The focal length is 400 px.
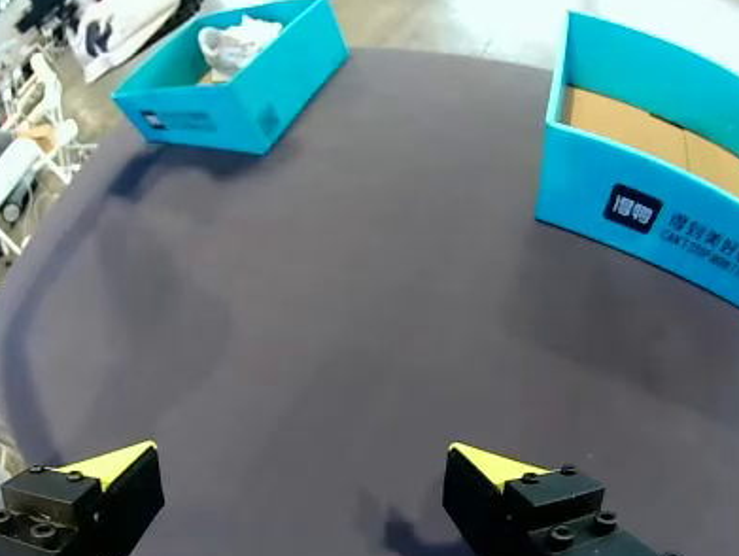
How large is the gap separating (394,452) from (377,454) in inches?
0.64

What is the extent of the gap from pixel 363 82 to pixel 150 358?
22.12 inches

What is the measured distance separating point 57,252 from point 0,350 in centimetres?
25.3

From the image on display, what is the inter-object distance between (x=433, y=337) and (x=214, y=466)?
271mm

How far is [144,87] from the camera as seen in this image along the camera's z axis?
67.9 centimetres

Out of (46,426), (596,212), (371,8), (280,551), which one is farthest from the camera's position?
(371,8)

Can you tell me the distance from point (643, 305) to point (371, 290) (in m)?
0.311

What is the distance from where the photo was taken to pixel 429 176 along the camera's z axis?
50.1 cm

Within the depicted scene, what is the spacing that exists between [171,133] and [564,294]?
70.2 cm

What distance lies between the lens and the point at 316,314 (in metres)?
0.437

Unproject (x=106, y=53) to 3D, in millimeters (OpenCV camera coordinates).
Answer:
(-345, -325, 399)

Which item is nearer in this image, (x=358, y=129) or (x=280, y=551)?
(x=280, y=551)

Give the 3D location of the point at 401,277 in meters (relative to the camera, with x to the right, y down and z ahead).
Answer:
(0.036, -0.001, 0.439)

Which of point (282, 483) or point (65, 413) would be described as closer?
point (282, 483)

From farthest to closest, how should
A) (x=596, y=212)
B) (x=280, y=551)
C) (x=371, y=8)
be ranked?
(x=371, y=8) > (x=596, y=212) > (x=280, y=551)

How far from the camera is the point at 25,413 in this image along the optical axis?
458 millimetres

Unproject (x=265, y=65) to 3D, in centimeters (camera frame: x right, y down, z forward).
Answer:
(-14.4, -32.5, 52.6)

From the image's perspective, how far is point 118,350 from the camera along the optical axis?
47.4 centimetres

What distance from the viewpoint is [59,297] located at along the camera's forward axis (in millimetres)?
567

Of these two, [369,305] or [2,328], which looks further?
[2,328]

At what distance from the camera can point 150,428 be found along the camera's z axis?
40.6 cm

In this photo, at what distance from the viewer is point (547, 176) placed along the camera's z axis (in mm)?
374

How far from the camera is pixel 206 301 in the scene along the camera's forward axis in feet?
1.573
